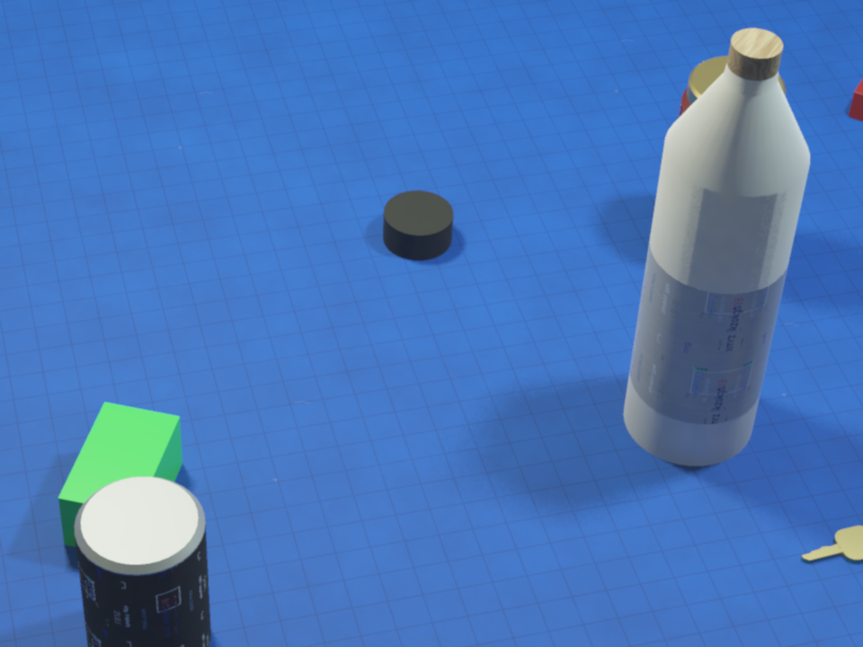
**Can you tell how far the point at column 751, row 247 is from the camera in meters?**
Estimated at 1.22 m.

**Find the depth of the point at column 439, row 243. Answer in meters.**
About 1.49 m.

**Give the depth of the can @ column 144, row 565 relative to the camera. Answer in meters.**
It's about 1.13 m away.

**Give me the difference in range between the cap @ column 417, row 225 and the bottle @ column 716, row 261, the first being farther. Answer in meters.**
0.25 m.

